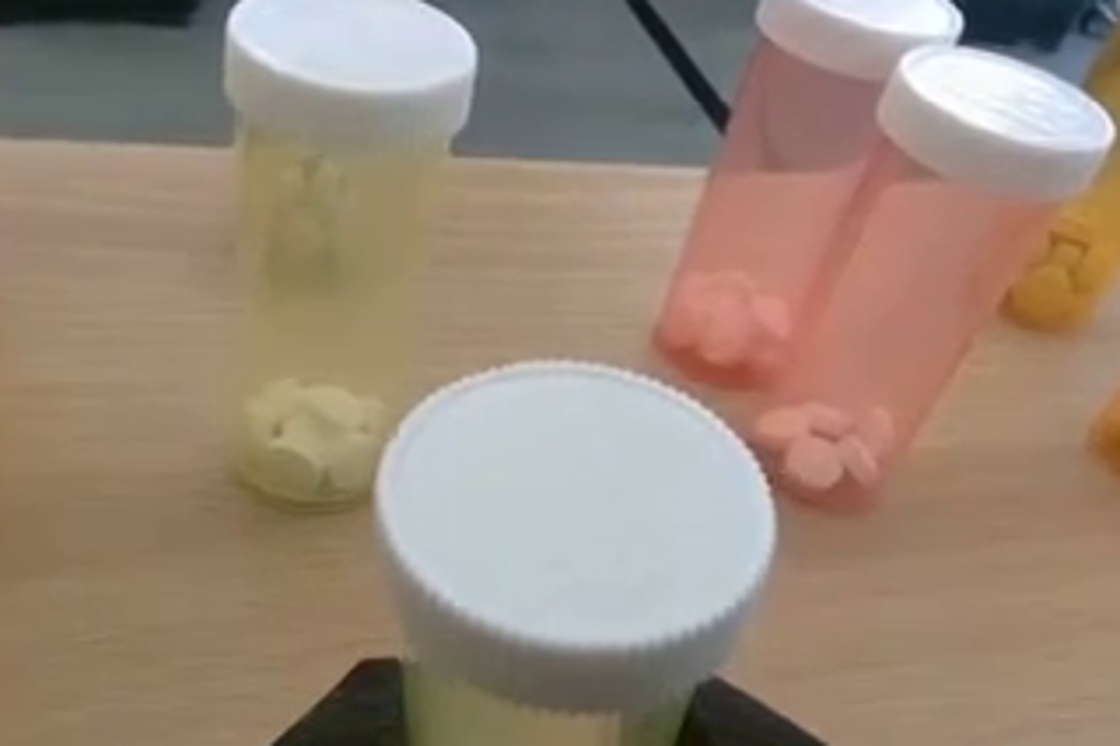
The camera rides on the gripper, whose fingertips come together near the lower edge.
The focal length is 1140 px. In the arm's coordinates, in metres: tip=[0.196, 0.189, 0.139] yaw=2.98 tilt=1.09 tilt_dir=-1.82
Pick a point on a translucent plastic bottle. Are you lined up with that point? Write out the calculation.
Translucent plastic bottle: at (558, 719)
Where the gripper would land if lowered vertically: (515, 716)
Gap right in the image ≈ -0.004 m
Gap up in the image ≈ -0.018 m
Image right, in the arm's axes = (cos(yaw), sin(yaw)) = (cos(2.98), sin(2.98)) = (-0.987, 0.161)
Image up, in the arm's axes = (-sin(yaw), cos(yaw)) = (-0.161, -0.987)
Move = gap right × image right + gap up × image up = -0.004 × (-0.987, 0.161) + (-0.018) × (-0.161, -0.987) = (0.007, 0.017) m
Goal = tip + move = (0.196, 0.189) + (0.007, 0.017) = (0.203, 0.206) m
Distance to move = √(0.007² + 0.017²) = 0.018 m
Lined up (within 0.02 m)? 0.018 < 0.02, so yes
